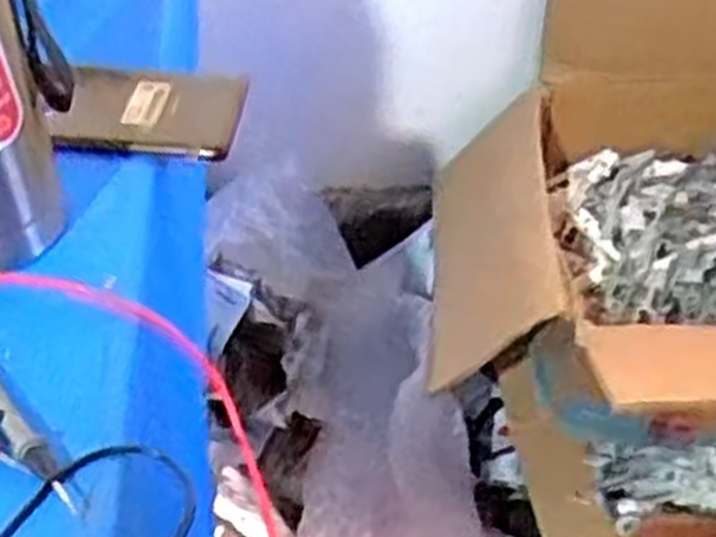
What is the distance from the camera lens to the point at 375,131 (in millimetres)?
997

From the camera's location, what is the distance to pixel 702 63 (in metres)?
0.99

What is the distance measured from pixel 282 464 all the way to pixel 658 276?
0.40m

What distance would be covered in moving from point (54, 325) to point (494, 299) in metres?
0.61

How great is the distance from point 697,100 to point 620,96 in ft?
0.22

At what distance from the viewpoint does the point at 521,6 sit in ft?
3.23

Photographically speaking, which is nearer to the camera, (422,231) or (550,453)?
(550,453)

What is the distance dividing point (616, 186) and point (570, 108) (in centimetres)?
10.4

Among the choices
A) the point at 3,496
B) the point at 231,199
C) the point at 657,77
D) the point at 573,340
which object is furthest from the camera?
the point at 657,77

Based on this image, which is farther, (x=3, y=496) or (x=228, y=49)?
(x=228, y=49)

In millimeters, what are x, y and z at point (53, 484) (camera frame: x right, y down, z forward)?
(-125, 89, 429)

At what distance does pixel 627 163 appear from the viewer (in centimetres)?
100.4

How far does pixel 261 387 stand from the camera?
1015mm

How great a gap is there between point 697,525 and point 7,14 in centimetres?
65.7

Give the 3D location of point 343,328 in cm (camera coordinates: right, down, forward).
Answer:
(-1.4, 5.6, 99.4)

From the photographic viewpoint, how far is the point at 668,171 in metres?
0.99

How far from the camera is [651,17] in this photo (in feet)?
3.14

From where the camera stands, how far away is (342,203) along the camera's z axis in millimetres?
1043

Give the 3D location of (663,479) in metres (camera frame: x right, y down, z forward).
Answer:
(0.255, 0.176, 0.904)

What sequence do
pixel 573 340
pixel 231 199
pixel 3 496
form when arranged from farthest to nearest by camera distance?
pixel 231 199 > pixel 573 340 > pixel 3 496

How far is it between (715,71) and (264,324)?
467 millimetres

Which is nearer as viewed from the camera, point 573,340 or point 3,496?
point 3,496

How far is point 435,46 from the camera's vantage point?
1.03m
